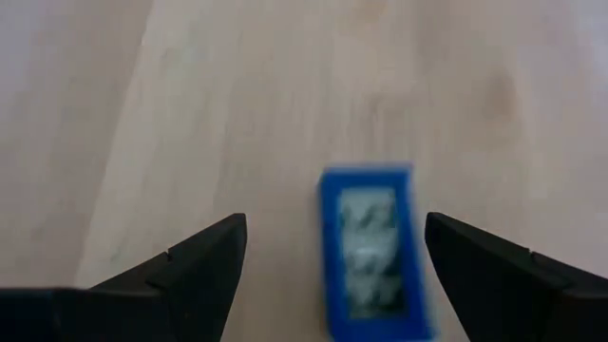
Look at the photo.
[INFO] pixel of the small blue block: (372, 249)
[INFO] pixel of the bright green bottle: bright green bottle not found
